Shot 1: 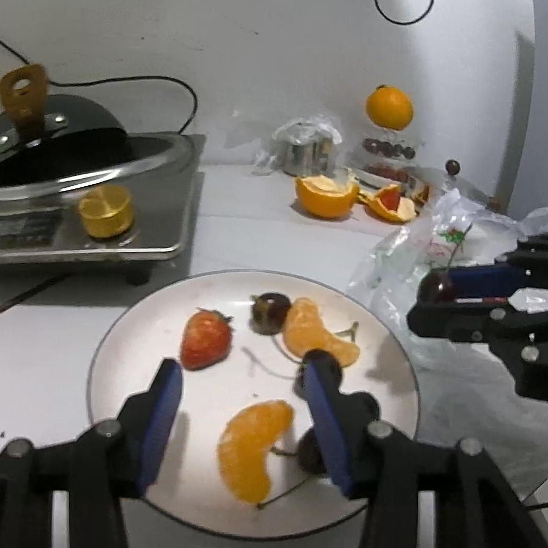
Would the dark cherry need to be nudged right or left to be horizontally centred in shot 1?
left
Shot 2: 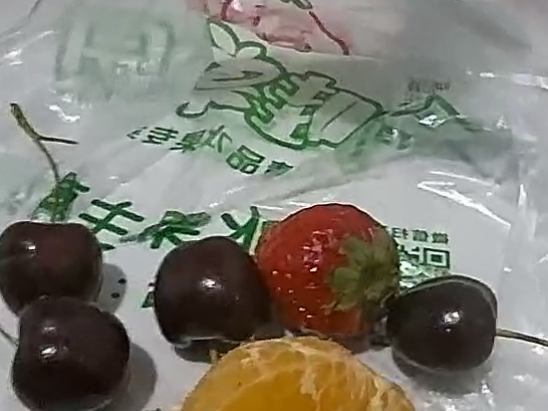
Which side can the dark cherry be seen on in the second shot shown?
left
